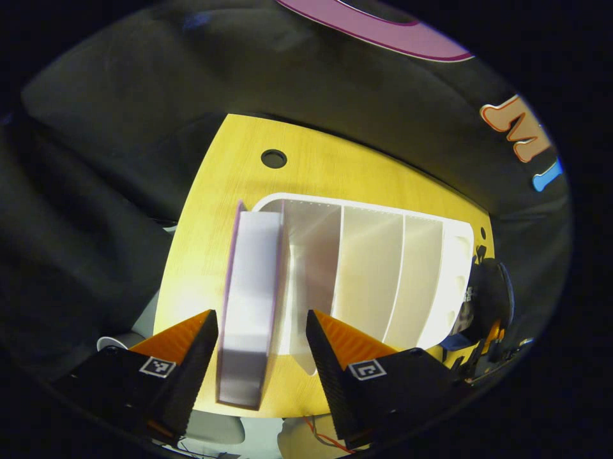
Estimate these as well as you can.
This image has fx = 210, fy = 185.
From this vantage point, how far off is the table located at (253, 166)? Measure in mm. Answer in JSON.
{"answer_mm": 390}

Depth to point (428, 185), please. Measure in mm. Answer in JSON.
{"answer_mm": 565}

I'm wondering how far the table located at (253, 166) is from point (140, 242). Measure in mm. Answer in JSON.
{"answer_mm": 479}

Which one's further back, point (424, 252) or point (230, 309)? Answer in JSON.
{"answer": "point (424, 252)"}

